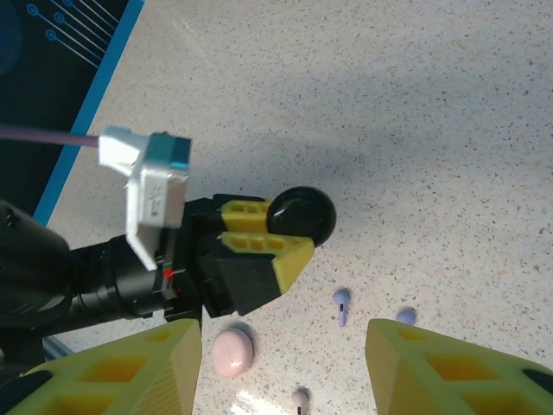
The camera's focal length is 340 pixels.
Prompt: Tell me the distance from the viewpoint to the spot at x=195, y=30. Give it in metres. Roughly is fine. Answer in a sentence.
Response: By my estimate, the spot at x=195, y=30 is 0.58 metres from the camera.

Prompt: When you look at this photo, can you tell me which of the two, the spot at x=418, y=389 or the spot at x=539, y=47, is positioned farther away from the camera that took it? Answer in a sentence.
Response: Of the spot at x=418, y=389 and the spot at x=539, y=47, the one with the larger depth is the spot at x=539, y=47.

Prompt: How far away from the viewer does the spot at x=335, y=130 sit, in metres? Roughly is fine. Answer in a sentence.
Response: The spot at x=335, y=130 sits 0.40 metres from the camera.

